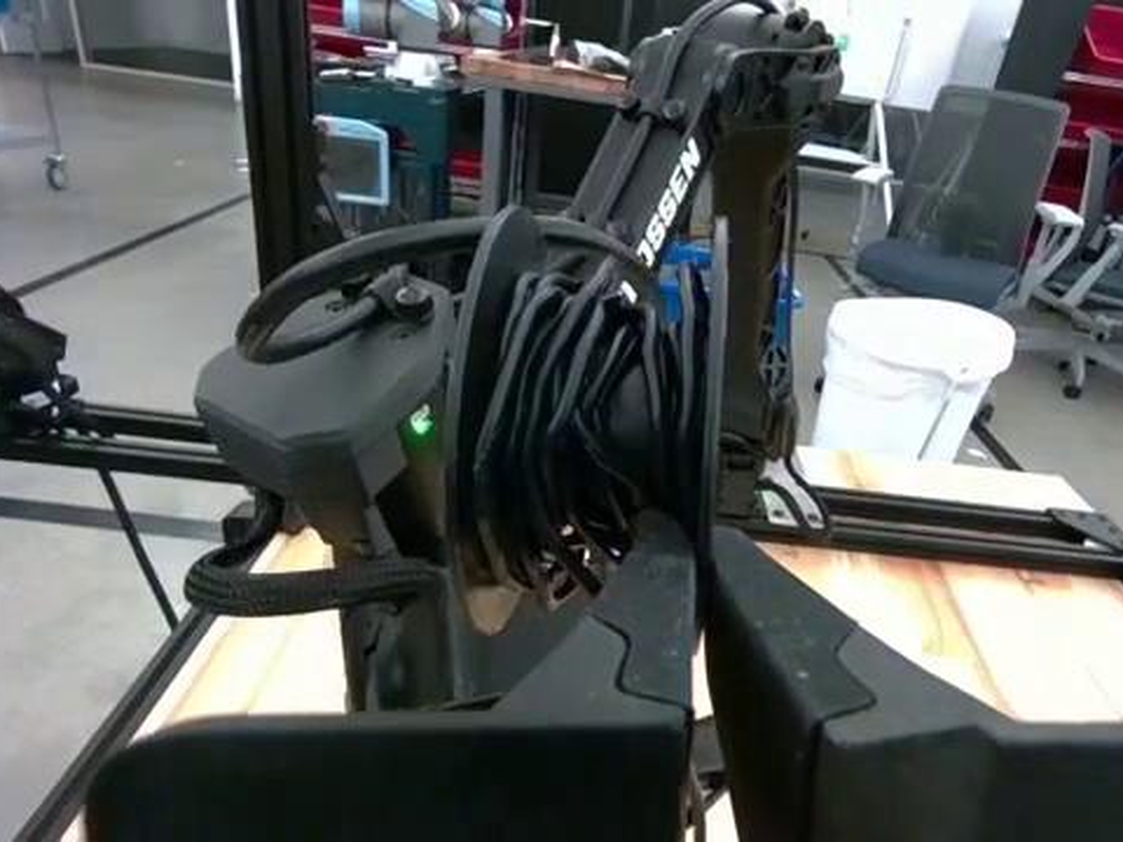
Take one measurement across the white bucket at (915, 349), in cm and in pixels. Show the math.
Physical size ≈ 37.2 cm
Edge pixels: (825, 366), (985, 388)
Size in pixels = √((985 − 825)² + (388 − 366)²) = 162 px
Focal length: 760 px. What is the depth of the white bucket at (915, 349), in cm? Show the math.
Depth = focal length × physical size ÷ size in pixels = 760 × 37.2 ÷ 162 = 174.5 cm
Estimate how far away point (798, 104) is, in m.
0.411
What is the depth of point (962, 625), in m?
0.588
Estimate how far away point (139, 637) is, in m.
1.451
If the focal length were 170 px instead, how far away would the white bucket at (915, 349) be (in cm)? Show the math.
Depth = focal length × physical size ÷ size in pixels = 170 × 37.2 ÷ 162 = 39.0 cm
